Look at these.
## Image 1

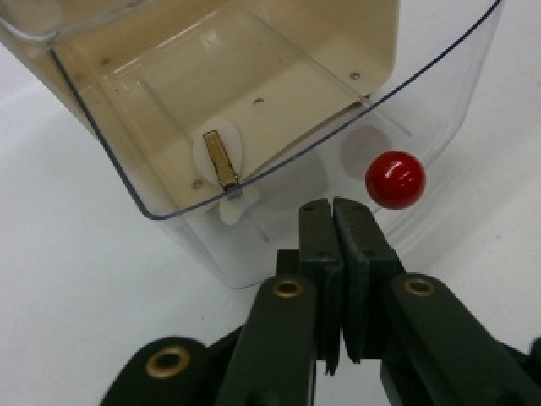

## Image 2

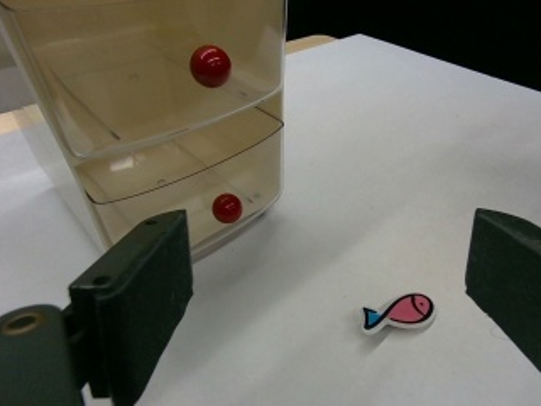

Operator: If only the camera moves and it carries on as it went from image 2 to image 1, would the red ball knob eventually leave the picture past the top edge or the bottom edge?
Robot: The bottom edge
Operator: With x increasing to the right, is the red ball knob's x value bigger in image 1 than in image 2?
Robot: Yes
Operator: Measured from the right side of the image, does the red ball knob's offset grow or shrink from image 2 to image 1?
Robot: Shrink
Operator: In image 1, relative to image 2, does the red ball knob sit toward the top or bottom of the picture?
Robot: Bottom
